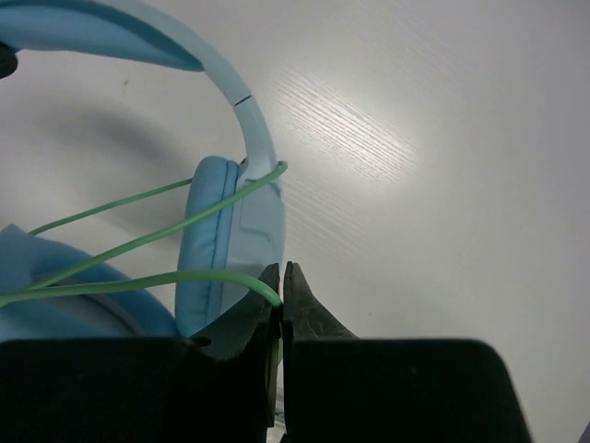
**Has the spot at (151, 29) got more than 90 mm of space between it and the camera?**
Yes

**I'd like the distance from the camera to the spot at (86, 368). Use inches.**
1.3 in

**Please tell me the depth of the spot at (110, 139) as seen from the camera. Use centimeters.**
31.9 cm

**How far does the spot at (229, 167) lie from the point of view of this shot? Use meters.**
0.171 m

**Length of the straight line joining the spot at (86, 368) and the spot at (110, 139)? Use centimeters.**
33.4 cm

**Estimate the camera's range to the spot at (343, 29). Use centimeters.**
34.8 cm

